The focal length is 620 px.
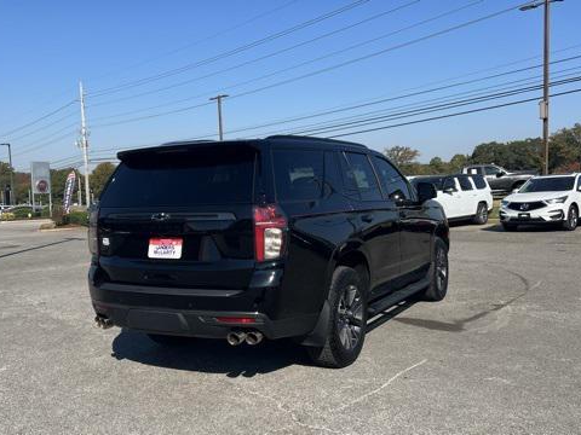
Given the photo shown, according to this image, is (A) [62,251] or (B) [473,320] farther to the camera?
(A) [62,251]

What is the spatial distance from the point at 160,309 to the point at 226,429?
1051mm

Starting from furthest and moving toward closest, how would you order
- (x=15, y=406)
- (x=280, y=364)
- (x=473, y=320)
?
(x=473, y=320), (x=280, y=364), (x=15, y=406)

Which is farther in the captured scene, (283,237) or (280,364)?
(280,364)

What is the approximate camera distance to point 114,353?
5.70m

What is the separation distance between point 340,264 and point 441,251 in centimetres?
319

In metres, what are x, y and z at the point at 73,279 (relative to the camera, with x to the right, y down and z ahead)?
(-3.83, 1.10, 10.66)

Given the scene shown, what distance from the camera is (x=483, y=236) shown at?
56.3 feet

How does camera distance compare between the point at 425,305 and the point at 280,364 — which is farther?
the point at 425,305

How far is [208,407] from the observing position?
4244 mm

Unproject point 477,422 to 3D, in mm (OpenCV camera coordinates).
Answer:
(1173, 1290, 3949)

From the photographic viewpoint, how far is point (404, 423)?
12.9 ft

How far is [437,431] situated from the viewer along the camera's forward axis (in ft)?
12.5

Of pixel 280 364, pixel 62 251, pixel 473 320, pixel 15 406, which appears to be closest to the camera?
pixel 15 406

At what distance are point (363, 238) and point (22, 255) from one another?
517 inches

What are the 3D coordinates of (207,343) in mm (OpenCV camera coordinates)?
(-809, 1233, 5971)

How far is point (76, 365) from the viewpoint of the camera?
17.4ft

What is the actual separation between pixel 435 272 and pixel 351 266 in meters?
2.68

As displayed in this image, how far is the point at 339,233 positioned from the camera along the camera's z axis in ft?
16.3

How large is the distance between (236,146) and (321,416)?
6.60ft

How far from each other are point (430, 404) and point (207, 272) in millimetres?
1778

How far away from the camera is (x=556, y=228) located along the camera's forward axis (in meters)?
18.4

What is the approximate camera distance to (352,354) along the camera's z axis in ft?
17.0
